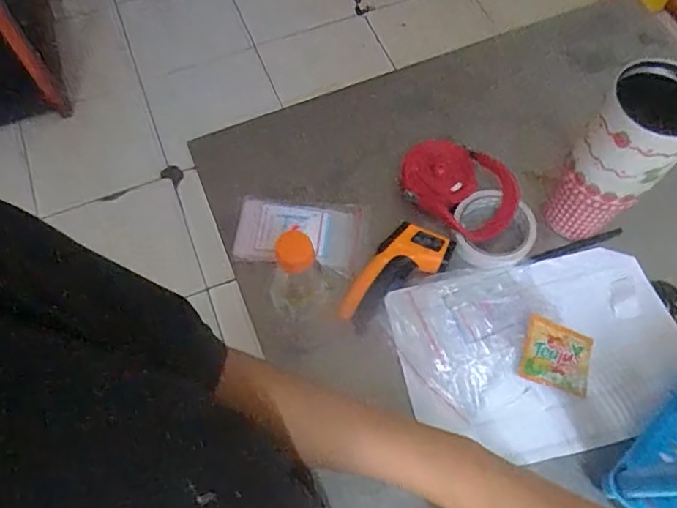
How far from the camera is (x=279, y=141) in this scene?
2.695ft

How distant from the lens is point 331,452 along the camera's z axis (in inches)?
14.25

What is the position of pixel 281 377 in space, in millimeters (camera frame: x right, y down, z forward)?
(-39, 84, 383)

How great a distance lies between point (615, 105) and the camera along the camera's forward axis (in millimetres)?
497

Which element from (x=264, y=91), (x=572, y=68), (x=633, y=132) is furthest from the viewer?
(x=572, y=68)

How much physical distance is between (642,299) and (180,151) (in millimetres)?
634

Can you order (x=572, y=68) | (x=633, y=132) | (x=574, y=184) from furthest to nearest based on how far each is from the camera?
(x=572, y=68) > (x=574, y=184) > (x=633, y=132)

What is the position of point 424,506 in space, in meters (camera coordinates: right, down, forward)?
(0.085, 0.252, 0.559)

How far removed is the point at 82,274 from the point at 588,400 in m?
0.507

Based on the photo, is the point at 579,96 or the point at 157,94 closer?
the point at 157,94

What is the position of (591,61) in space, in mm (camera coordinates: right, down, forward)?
(376, -285, 835)

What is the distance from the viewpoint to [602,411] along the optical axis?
22.84 inches

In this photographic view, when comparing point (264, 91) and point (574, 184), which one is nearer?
point (574, 184)

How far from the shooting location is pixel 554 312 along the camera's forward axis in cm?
63.5

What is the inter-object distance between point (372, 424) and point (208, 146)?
1.891 feet

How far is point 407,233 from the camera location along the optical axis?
2.114 ft

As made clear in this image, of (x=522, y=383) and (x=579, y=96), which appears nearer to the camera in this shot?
(x=522, y=383)

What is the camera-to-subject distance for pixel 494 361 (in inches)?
23.66

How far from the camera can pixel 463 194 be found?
67.5 cm

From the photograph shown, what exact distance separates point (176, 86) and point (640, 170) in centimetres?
53.0

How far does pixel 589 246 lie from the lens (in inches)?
26.81

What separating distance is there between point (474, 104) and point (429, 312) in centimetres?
37.9

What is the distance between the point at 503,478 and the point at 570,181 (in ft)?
1.205
